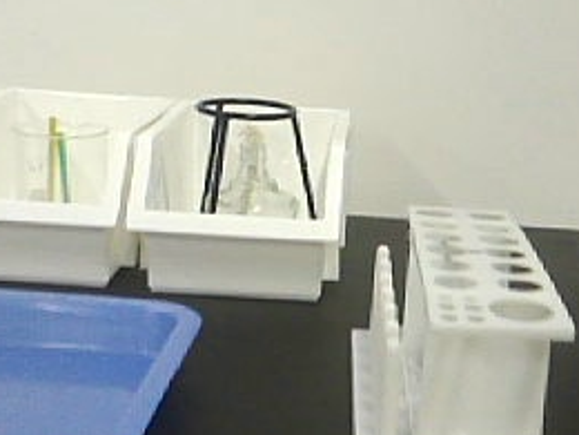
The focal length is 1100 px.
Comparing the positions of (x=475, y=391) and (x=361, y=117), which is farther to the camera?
(x=361, y=117)

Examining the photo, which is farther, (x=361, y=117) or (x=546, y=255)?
(x=361, y=117)

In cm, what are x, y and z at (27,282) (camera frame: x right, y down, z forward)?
(-19.6, 5.0, 84.4)

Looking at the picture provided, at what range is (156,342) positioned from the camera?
0.695 metres

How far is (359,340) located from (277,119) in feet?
0.691

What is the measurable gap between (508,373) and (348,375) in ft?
0.519

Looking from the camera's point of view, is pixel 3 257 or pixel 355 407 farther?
pixel 3 257

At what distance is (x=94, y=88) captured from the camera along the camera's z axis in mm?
1083

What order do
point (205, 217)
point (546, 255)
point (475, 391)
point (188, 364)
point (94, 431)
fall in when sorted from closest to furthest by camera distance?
point (475, 391) → point (94, 431) → point (188, 364) → point (205, 217) → point (546, 255)

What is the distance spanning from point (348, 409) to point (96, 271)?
27.8 cm

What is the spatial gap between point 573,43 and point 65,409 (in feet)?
2.051

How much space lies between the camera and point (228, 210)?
87.7cm

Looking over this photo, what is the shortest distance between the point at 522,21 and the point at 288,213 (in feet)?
1.007

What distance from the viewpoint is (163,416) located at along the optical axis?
2.029 feet

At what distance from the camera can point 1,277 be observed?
33.27 inches

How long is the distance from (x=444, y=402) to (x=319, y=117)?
19.34 inches

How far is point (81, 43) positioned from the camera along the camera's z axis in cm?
107.4

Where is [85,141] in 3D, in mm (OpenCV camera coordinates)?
(-159, -58, 885)

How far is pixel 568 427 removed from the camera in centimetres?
61.7

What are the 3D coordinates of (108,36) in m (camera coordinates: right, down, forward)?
(-0.170, -0.169, 1.070)

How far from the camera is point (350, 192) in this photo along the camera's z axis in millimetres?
1080

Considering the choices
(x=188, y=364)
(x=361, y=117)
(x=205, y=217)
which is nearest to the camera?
(x=188, y=364)

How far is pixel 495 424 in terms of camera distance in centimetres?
54.8
